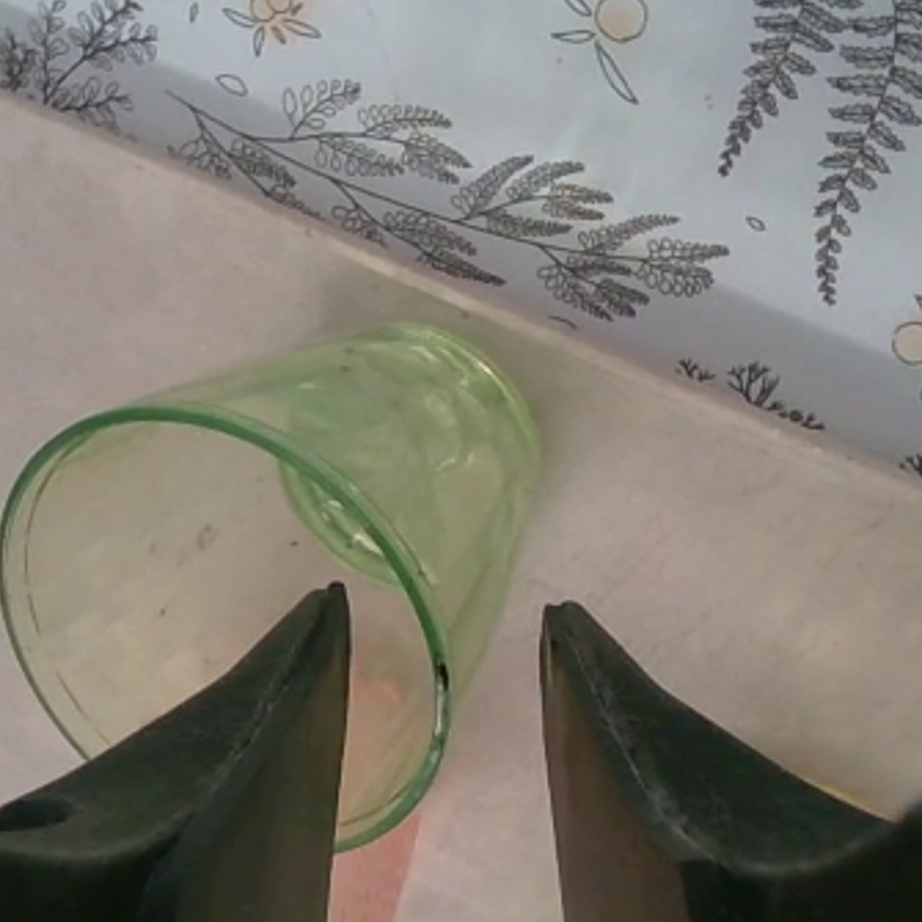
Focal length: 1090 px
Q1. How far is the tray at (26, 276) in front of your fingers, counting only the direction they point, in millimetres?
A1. 106

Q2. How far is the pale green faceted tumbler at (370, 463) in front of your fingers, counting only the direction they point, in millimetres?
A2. 15

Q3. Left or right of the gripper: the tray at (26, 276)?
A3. left

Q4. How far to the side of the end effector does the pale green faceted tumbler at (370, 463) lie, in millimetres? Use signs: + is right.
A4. -10

